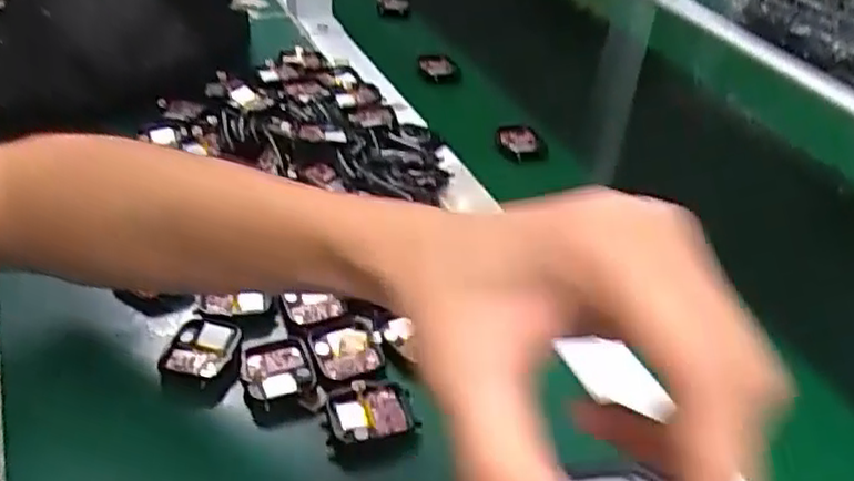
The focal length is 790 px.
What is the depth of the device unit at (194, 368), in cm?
45.3
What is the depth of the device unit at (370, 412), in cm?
42.5
